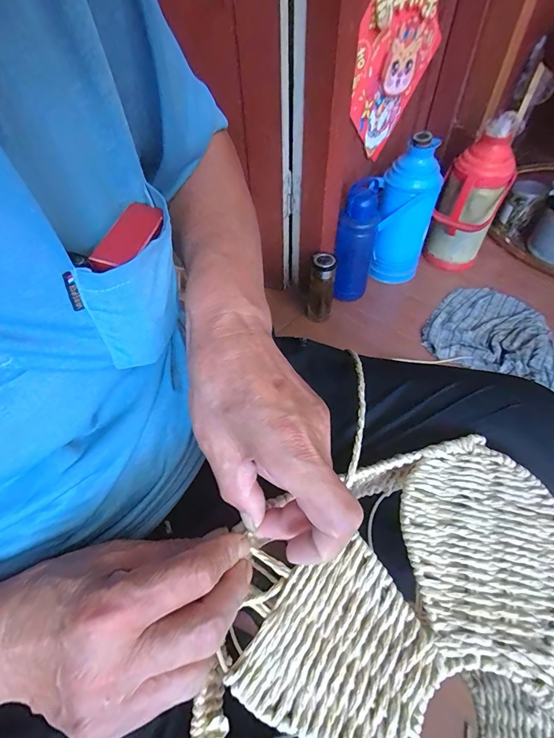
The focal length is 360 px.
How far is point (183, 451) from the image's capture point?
301 mm

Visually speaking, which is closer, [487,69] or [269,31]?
[269,31]

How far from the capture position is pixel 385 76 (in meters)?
0.830

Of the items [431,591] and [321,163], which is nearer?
[431,591]

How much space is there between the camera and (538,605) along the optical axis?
0.231 metres

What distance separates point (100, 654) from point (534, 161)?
2.063 meters

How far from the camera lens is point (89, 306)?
20.5 centimetres

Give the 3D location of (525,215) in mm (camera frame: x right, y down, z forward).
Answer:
(802, -495, 1174)

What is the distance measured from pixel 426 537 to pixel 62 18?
1.153 ft

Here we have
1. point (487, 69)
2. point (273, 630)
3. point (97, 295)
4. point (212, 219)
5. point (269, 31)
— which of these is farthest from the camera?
point (487, 69)

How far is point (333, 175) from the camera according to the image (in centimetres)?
78.6

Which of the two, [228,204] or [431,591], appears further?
[228,204]

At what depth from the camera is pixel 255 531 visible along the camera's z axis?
24.3 centimetres

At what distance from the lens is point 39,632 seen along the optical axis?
0.182 meters

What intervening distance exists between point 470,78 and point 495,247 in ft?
1.591

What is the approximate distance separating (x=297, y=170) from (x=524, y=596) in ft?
2.811

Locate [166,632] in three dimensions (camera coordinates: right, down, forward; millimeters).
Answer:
(-55, 131, 181)

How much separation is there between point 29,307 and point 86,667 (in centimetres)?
17.5

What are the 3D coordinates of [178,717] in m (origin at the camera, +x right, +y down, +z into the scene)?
(-0.059, 0.209, 0.218)

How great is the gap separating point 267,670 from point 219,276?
0.244 metres

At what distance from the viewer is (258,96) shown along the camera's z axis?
70.9 cm

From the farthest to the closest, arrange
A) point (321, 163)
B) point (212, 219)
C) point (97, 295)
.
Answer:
point (321, 163), point (212, 219), point (97, 295)

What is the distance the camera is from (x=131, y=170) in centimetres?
21.6
